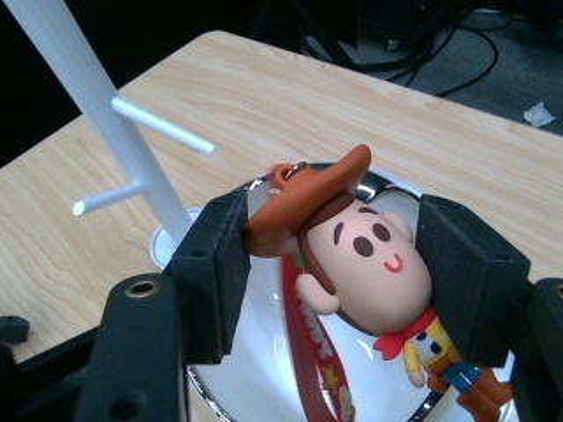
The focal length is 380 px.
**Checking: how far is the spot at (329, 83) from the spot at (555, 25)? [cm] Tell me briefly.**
The straight-line distance between the spot at (329, 83) and the spot at (555, 25) is 120.7cm.

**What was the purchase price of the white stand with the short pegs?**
The photo cannot show that.

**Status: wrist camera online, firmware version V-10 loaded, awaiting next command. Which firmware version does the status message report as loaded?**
Version V-10

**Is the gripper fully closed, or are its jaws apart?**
The gripper's jaws are apart, with an object between them.

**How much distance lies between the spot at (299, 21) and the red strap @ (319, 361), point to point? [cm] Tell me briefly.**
Taking depth into account, the spot at (299, 21) and the red strap @ (319, 361) are 147.7cm apart.

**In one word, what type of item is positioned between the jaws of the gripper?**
Figurine

